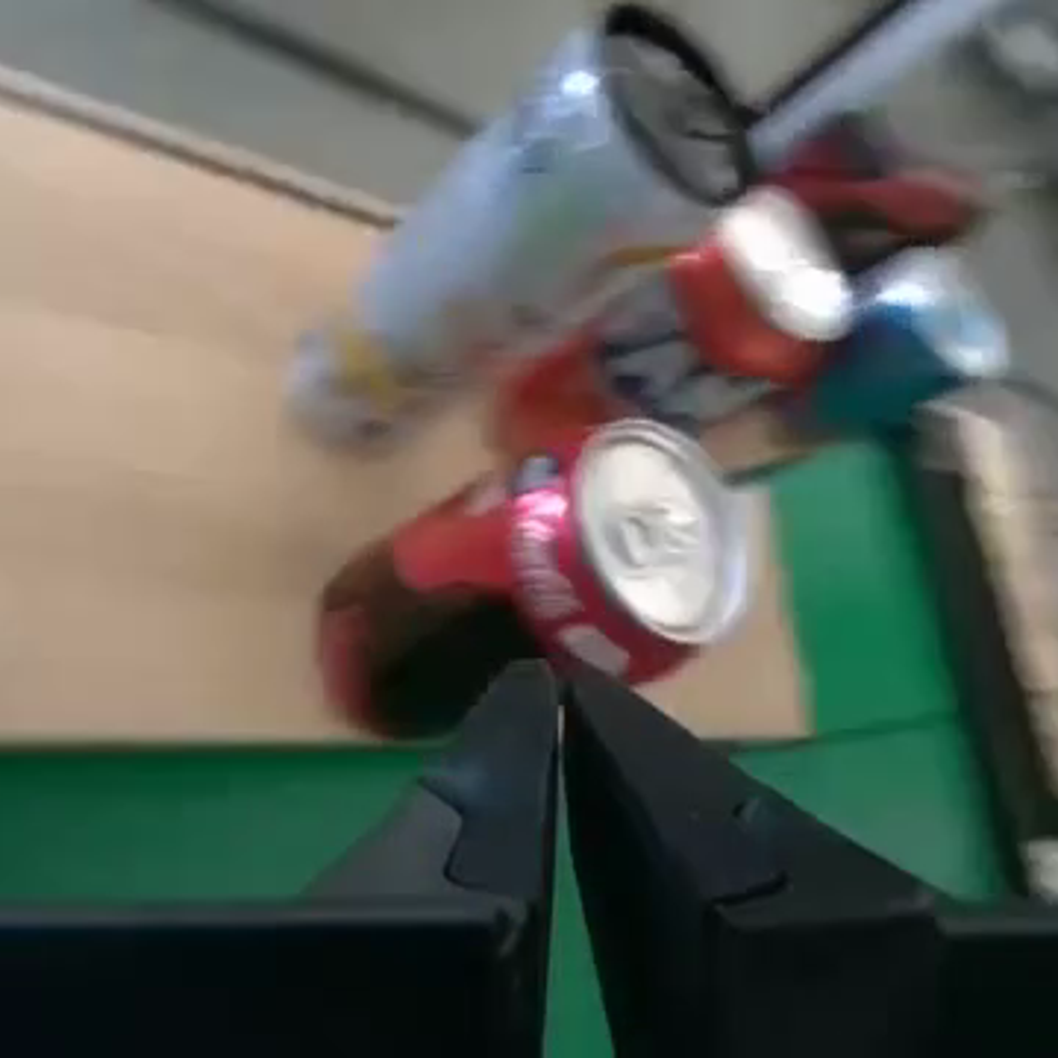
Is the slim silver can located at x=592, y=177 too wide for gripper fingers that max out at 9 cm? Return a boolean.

False

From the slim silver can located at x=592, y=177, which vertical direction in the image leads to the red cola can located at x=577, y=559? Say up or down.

down

